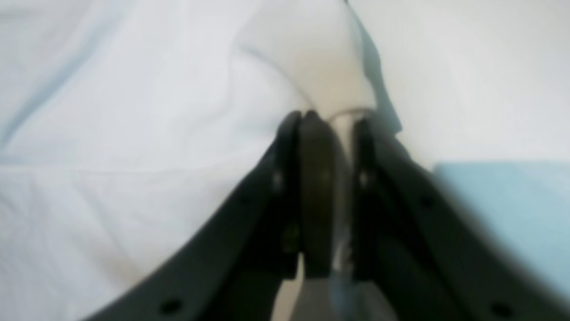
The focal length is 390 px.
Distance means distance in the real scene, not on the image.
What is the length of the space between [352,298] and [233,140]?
62 mm

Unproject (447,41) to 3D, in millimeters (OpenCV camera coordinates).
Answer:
(47, -34, 107)

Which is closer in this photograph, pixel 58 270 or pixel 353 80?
pixel 353 80

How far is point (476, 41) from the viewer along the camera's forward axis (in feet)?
0.34

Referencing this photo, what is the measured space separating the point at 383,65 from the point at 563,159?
0.06m

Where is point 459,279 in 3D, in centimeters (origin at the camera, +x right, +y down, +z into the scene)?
(2.8, 1.9, 5.9)

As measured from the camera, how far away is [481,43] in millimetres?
103

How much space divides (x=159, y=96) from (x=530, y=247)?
129 millimetres

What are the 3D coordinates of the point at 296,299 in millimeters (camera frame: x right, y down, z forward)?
(4, 44, 122)

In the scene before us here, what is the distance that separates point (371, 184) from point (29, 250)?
0.16 m

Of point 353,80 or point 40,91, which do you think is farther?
point 40,91

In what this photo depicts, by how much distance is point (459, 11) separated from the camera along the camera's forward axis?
0.347 feet

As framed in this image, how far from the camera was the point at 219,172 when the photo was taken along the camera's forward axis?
0.13 metres

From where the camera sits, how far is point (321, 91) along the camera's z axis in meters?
0.12

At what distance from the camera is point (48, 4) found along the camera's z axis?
0.16 m

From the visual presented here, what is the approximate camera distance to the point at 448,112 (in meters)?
0.11

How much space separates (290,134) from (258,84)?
2.9 cm

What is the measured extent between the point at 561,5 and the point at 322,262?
0.09m

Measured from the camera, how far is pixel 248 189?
8.9cm

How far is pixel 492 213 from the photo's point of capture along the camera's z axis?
104 millimetres

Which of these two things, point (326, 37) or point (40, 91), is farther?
point (40, 91)
